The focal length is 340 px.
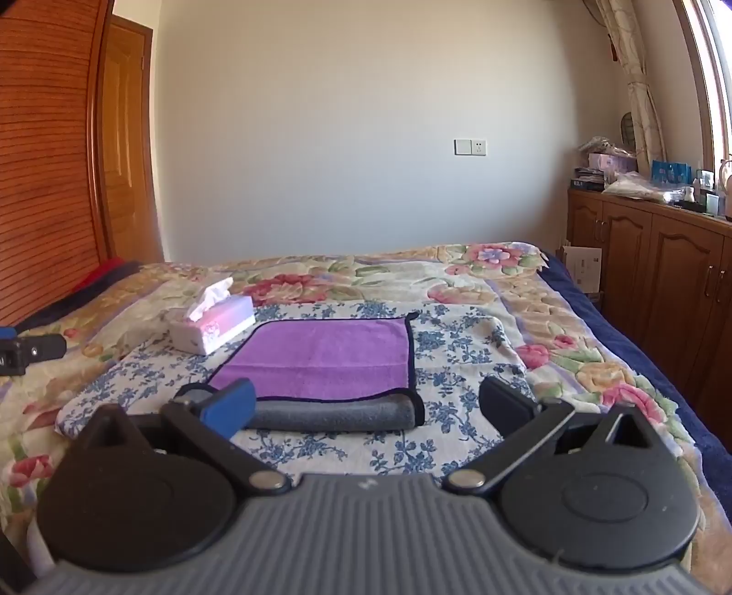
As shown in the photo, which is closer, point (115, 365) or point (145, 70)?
point (115, 365)

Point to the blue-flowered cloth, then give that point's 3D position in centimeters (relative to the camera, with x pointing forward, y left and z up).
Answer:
[458, 348], at (50.3, -13.6, -7.4)

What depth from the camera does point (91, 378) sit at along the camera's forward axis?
18.42 inches

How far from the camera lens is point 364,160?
167.3 cm

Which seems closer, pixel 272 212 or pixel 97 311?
pixel 97 311

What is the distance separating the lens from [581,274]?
4.605 feet

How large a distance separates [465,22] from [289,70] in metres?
1.010

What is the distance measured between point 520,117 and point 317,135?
110.3 centimetres

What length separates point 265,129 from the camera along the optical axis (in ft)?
5.383

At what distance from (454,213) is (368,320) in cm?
130.6

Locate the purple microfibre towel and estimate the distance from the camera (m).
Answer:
(320, 357), 0.491 m

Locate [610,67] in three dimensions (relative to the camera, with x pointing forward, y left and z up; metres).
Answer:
(1.263, -1.448, 1.400)

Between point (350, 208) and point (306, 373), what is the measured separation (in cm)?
144.8

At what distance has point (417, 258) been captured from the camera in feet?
3.345

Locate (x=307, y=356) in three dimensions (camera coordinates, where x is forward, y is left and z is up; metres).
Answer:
(0.498, 0.092, -0.084)

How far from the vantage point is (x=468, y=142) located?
1.583 m

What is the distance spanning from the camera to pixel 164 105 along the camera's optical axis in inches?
62.56

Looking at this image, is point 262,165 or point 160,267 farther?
point 262,165

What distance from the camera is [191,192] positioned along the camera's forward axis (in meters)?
1.797
